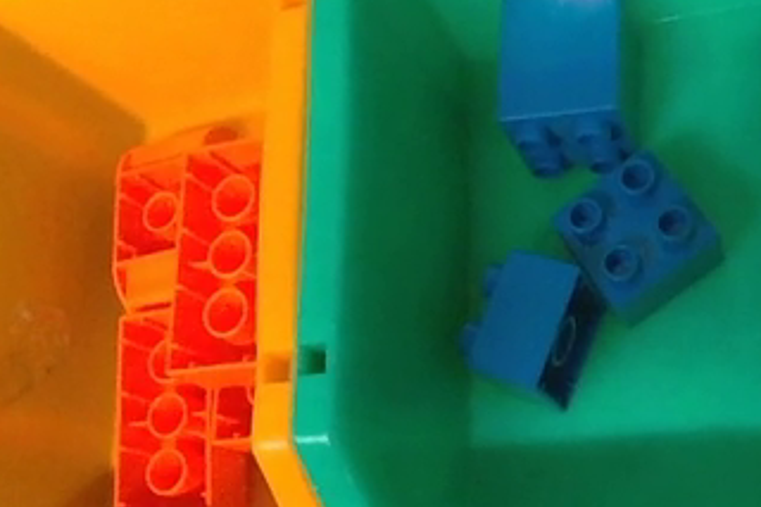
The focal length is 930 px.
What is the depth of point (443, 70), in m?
0.26
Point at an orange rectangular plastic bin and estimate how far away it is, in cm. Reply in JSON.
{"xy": [110, 44], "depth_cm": 27.1}
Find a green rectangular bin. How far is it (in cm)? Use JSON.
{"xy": [743, 472], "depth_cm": 22.9}
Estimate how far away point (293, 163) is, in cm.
20.3
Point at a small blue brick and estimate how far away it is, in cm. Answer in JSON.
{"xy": [531, 339], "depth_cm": 22.2}
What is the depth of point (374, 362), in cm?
19.9
